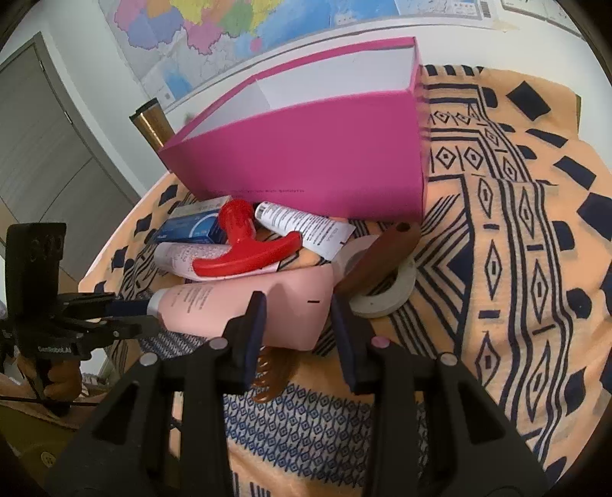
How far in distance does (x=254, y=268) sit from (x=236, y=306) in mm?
33

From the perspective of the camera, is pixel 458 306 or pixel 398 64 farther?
pixel 398 64

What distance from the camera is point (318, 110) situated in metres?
0.12

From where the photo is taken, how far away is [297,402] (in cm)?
11.4

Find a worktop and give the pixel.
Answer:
(516, 267)

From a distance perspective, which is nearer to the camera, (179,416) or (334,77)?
(179,416)

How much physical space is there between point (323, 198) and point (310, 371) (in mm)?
130

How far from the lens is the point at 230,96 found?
32.1 cm

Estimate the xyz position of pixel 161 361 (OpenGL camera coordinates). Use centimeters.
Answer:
(-4.7, -4.2, -6.4)

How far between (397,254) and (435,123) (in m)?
0.23

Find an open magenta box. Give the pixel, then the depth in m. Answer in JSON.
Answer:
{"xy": [306, 153], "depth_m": 0.155}

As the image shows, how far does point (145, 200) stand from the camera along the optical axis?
472mm

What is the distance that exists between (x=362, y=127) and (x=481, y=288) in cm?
12.2

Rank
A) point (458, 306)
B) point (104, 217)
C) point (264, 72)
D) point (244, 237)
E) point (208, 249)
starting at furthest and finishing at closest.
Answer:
point (104, 217) → point (264, 72) → point (208, 249) → point (244, 237) → point (458, 306)

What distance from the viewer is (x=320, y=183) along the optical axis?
0.18 metres

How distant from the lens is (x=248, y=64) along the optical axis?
382 millimetres

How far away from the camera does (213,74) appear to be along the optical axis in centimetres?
43.1

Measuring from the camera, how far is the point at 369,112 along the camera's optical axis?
0.11m

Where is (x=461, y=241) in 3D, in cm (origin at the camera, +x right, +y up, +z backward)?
(11.6, -0.1, -13.6)
